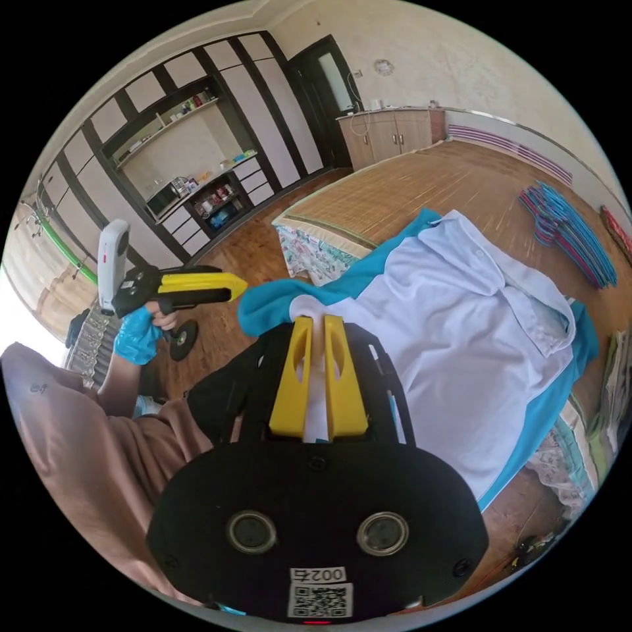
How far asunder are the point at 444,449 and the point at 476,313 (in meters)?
0.223

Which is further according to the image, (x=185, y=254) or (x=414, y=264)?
(x=185, y=254)

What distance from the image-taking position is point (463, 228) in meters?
0.245

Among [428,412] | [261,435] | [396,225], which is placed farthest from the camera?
[396,225]

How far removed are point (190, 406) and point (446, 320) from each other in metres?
0.437

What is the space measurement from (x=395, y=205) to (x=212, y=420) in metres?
0.720

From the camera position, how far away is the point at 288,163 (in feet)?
7.570

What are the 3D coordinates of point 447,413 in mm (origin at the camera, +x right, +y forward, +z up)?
(165, 181, -121)

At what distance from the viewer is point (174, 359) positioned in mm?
1377

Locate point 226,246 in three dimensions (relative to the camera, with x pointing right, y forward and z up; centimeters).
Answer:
(-129.1, 227.2, 100.0)

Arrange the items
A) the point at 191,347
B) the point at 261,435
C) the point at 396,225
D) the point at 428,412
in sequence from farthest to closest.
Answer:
the point at 191,347
the point at 396,225
the point at 428,412
the point at 261,435

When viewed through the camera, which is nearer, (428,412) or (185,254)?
(428,412)

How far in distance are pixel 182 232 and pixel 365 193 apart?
8.740 feet

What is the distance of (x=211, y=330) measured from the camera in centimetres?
140.3

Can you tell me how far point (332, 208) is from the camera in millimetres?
614

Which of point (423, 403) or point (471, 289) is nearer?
point (423, 403)

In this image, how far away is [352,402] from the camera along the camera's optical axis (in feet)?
0.221

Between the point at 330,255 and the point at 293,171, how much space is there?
295.3cm

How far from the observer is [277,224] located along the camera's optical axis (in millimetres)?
735

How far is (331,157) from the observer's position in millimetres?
2566

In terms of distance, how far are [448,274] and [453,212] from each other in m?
0.139

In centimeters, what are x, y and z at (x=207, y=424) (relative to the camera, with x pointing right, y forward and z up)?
(-15.4, 20.3, -14.8)

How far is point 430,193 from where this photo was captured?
508 millimetres
